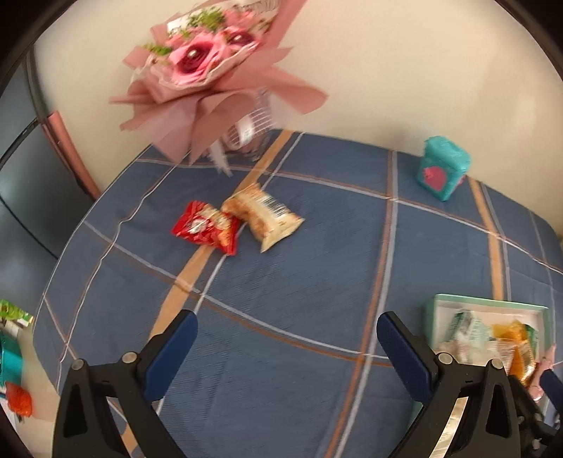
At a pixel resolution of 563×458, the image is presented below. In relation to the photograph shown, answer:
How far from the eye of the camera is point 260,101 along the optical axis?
259 millimetres

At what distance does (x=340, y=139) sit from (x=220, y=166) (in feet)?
0.850

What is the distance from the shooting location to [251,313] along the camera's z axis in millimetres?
228

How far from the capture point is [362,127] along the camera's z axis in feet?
1.214

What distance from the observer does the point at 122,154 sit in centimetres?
65.4

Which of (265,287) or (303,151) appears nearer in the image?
(265,287)

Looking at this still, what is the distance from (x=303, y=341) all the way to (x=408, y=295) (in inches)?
5.28

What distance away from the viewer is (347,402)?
0.168 metres

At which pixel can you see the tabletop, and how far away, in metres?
(317, 282), 0.243 metres

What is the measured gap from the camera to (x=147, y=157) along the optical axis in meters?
0.456

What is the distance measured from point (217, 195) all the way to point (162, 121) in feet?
0.501

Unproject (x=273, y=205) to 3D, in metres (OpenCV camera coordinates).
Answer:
(-0.014, -0.052, 0.264)

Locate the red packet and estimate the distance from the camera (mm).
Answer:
[206,227], 258 mm

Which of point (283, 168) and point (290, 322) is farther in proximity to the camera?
point (283, 168)

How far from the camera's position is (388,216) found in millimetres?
281

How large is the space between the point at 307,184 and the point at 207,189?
0.553 feet

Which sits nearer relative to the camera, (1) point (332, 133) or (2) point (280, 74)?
(2) point (280, 74)

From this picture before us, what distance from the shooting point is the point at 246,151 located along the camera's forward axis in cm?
37.8

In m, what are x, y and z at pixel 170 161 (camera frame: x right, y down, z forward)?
(-0.266, -0.200, 0.421)
